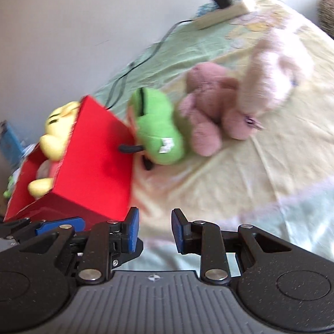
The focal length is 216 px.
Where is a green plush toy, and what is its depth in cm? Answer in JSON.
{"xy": [158, 130], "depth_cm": 28.3}
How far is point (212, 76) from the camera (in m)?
0.28
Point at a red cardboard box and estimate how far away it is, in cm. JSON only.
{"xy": [94, 160], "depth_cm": 30.8}
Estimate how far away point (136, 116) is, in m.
0.30
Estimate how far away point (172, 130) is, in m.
0.29
